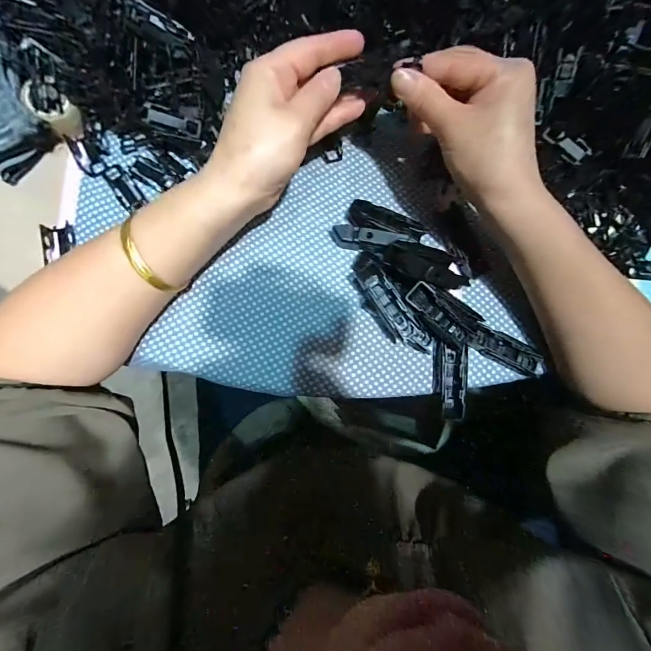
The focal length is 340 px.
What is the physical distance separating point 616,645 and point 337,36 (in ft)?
1.172

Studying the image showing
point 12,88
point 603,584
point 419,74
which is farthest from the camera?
point 12,88

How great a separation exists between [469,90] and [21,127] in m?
0.322

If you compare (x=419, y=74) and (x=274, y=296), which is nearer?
(x=419, y=74)

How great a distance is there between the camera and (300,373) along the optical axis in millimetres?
274

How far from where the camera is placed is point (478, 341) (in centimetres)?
27.6

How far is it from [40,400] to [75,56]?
0.251m

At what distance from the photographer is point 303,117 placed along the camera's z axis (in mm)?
193

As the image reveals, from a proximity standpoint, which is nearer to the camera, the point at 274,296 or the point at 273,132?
the point at 273,132

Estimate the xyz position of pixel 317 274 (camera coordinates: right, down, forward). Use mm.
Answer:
(-6, -43, 282)

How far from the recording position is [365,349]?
0.278 metres

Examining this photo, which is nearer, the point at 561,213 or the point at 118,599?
the point at 118,599

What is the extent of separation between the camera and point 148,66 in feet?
0.832

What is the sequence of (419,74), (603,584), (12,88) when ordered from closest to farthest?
(603,584), (419,74), (12,88)

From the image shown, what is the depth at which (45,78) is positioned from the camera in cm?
25.7

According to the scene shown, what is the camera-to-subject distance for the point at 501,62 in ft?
0.599

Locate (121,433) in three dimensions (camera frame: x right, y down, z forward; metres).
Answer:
(-0.141, 0.075, 0.245)

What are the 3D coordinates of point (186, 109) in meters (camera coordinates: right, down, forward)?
(-0.110, -0.173, 0.267)

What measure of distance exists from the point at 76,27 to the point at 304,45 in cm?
18.5

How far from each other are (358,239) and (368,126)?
113 mm

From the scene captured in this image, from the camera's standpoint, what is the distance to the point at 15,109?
257 mm

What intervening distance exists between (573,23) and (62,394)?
47.7 cm

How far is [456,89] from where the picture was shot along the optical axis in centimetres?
20.2
